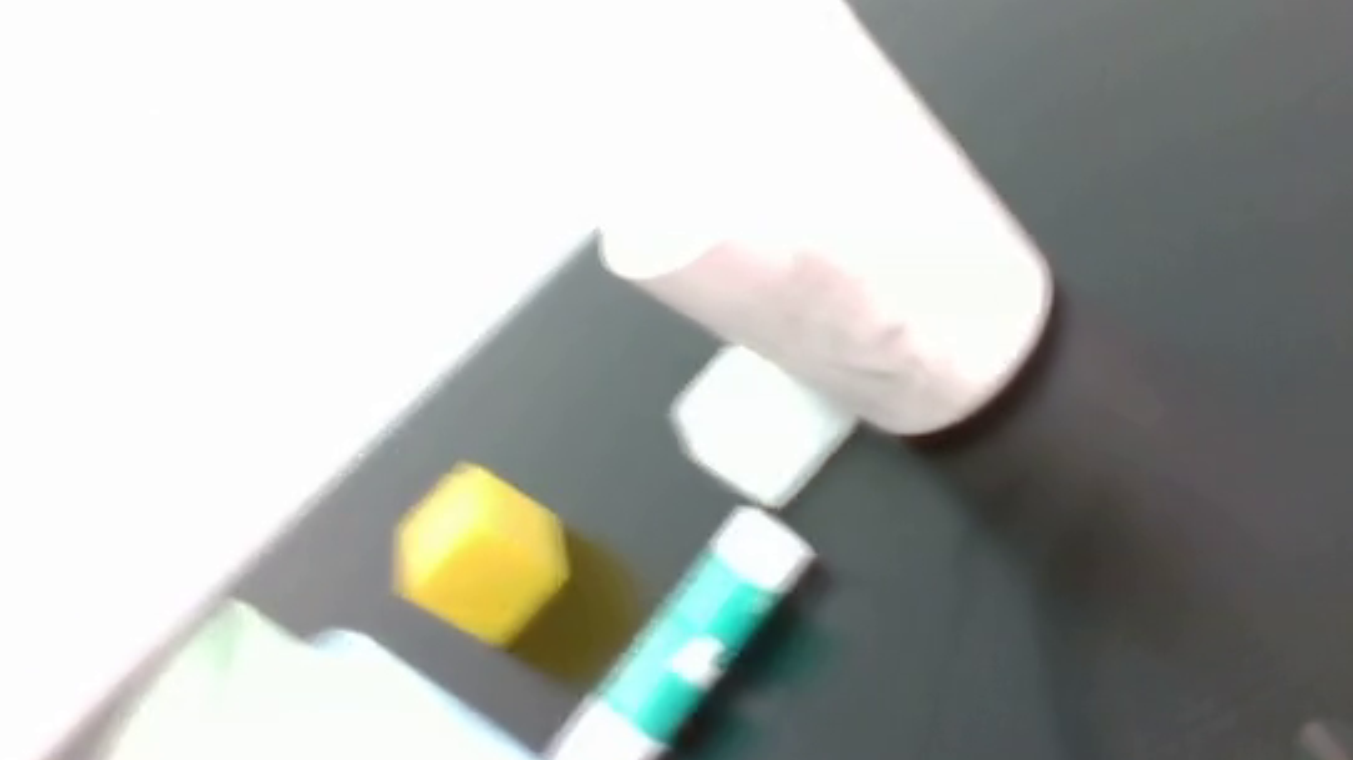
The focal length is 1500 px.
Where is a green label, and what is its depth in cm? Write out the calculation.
Location: (711, 616)
Opposite edges: (631, 719), (740, 577)
Size in the image = sqrt((740 - 631)^2 + (719 - 577)^2) = 179 px
True size ≈ 4.2 cm
Distance from the camera = focal length * true size / size in the image = 1500 * 4.2 / 179 = 35.2 cm
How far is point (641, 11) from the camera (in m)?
0.586
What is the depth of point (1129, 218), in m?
0.334
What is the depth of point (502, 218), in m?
0.629
